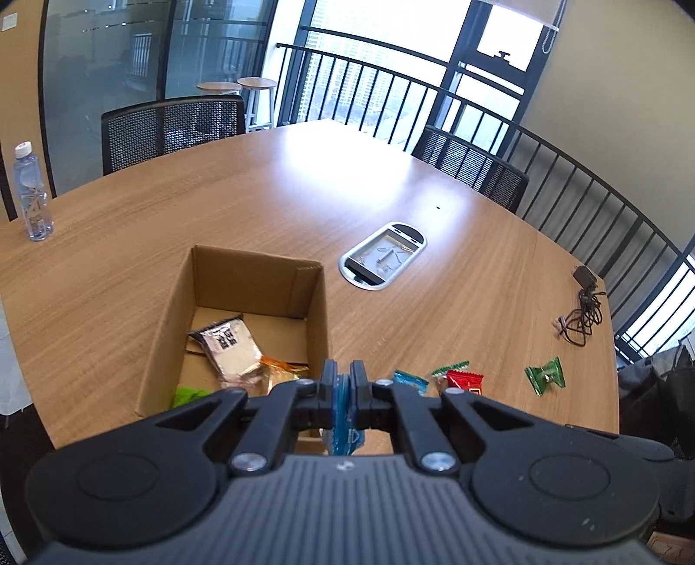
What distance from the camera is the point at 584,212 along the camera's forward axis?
133.9 cm

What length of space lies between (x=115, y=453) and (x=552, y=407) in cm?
54.6

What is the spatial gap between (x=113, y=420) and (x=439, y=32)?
88.69 inches

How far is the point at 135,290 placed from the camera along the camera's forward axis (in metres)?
0.38

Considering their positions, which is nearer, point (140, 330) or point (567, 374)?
point (140, 330)

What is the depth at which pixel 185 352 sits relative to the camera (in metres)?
0.33

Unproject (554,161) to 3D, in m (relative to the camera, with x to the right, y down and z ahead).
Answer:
(1.096, -0.679, 1.328)

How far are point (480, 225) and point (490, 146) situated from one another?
1053mm

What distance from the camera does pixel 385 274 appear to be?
533mm

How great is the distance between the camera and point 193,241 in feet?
1.55

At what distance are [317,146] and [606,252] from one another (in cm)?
160.4

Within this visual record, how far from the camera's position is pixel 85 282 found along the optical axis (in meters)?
0.36

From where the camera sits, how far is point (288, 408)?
0.08 metres

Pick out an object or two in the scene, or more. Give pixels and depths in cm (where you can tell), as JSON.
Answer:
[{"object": "water bottle", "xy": [30, 194]}, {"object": "black cable", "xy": [582, 313]}, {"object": "silver packet", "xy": [228, 343], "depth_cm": 32.8}, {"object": "oval metal cable hatch", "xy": [382, 254]}, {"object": "box", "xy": [315, 304]}, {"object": "round wooden table", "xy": [269, 208], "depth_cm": 58.7}]

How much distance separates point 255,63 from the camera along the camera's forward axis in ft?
6.39

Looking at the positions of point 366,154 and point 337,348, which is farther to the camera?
point 366,154

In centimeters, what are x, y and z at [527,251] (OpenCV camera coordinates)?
(48.6, -10.6, 75.7)
